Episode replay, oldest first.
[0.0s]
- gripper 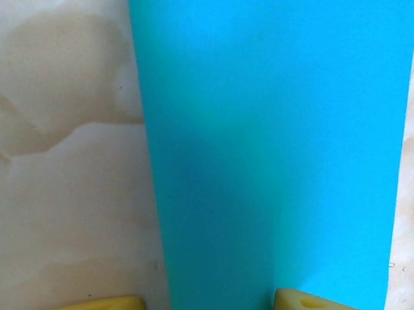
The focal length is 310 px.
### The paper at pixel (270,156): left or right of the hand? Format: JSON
{"result": "right"}

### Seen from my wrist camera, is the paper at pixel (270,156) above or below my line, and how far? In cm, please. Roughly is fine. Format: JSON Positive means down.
{"down_cm": -4}

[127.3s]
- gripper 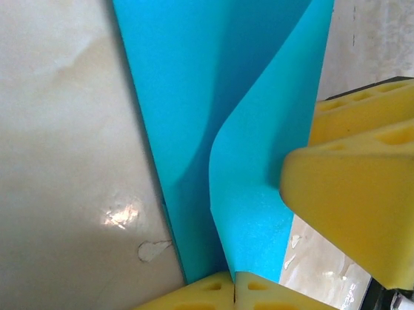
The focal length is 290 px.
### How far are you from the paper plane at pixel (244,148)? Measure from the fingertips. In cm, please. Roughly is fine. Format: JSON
{"result_cm": 4}

